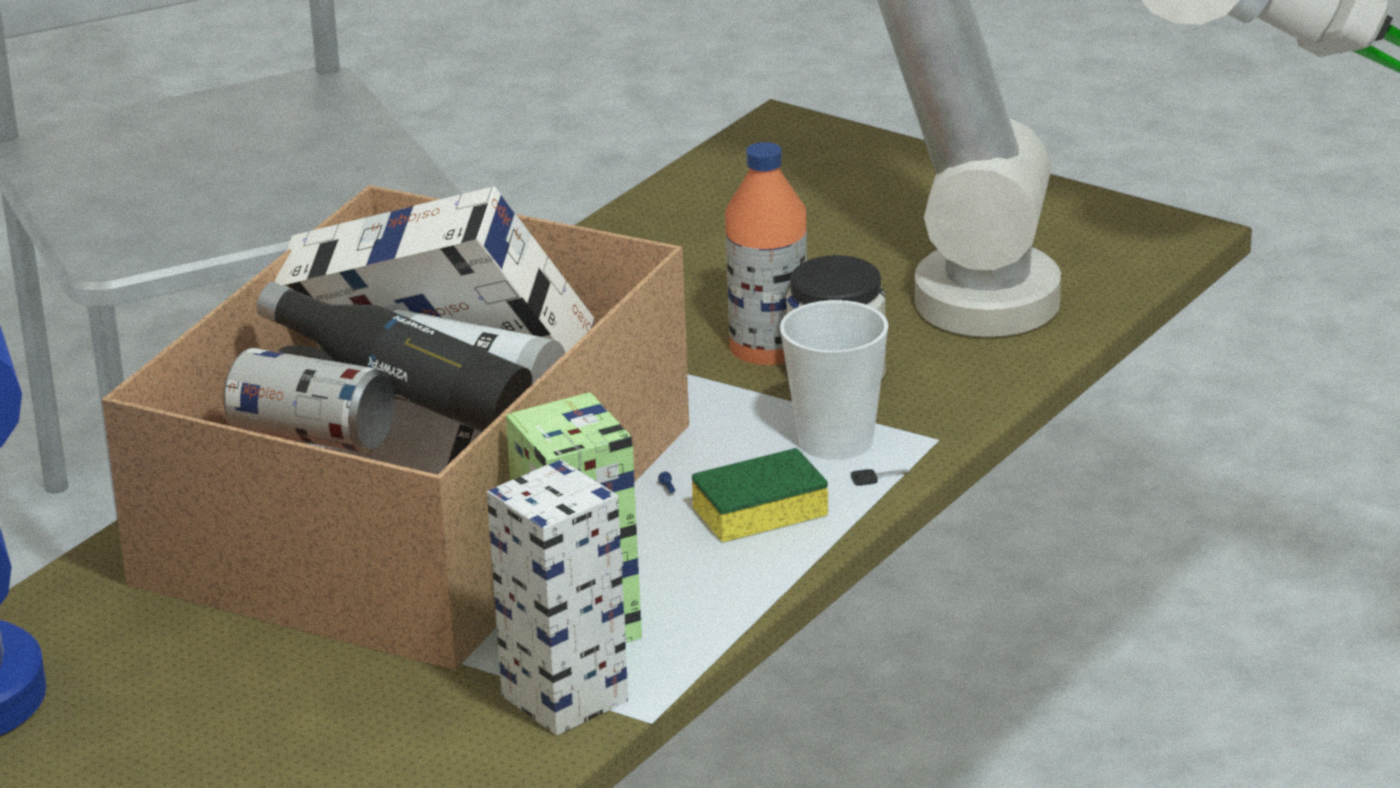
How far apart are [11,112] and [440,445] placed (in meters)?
1.294

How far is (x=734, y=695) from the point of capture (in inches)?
148.49

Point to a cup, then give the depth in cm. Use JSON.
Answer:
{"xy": [834, 375], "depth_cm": 288.7}

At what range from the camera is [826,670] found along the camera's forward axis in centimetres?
380.7

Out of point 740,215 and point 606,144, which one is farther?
point 606,144

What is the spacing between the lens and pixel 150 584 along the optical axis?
9.168ft

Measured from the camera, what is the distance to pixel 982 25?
526.6cm

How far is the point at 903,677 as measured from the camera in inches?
149.23

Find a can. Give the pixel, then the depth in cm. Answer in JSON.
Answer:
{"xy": [309, 400], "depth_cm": 273.8}

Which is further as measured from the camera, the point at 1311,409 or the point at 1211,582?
the point at 1311,409

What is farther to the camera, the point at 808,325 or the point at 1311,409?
the point at 1311,409

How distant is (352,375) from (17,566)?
141.9 cm

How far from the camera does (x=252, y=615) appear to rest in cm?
275.9

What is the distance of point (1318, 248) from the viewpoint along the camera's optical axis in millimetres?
4613

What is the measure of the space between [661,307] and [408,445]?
9.38 inches

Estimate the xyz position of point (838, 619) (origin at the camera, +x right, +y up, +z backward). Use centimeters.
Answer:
(15.2, -24.8, -389.2)

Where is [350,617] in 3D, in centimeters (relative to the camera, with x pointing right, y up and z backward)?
(-26.8, -17.1, -271.2)

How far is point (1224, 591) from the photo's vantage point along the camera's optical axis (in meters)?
3.915

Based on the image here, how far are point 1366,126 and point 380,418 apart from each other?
2.494 metres
